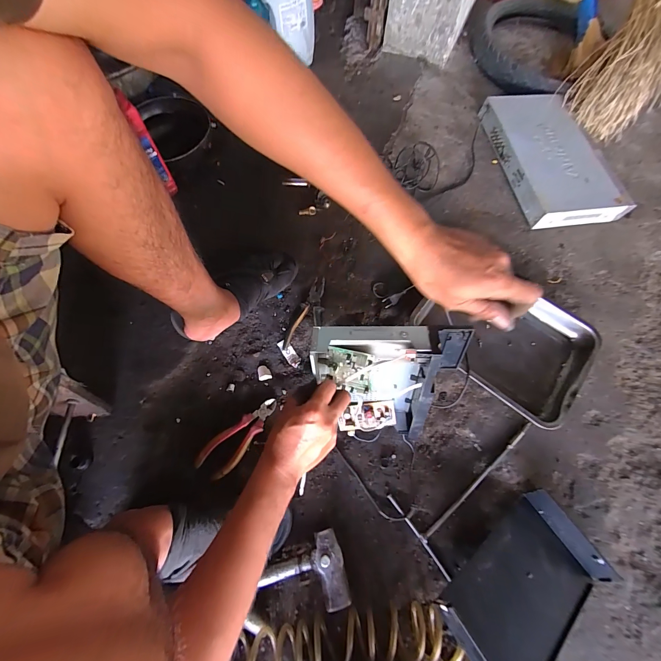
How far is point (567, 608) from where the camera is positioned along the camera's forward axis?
0.502m

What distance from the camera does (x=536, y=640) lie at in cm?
46.8

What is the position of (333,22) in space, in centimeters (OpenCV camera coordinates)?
(1.1, -108.7, 112.4)

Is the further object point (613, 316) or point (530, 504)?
point (613, 316)

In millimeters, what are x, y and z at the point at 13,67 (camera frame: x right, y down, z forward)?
(-176, -146, 177)

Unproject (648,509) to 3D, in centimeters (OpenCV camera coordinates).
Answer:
(59.6, 33.6, 59.8)

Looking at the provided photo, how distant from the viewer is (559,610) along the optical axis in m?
0.499

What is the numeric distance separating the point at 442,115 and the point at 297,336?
0.824 meters

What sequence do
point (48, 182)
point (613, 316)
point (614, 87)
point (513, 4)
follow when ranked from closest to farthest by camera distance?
point (48, 182) < point (613, 316) < point (614, 87) < point (513, 4)

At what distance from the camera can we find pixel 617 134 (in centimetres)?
94.6

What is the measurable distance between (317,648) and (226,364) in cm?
48.3

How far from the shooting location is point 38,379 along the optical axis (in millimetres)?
368

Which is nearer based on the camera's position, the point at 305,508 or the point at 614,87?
the point at 305,508

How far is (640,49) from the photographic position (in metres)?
0.768

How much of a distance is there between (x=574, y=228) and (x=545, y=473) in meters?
0.629

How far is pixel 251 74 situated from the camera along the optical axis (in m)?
0.261

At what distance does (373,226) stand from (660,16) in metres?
1.044

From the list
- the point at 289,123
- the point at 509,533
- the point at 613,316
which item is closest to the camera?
the point at 289,123

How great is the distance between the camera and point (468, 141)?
91.5cm

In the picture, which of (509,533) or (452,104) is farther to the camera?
(452,104)

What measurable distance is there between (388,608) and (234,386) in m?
0.465

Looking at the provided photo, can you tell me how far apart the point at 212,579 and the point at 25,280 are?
13.01 inches

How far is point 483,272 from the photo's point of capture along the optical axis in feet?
1.056
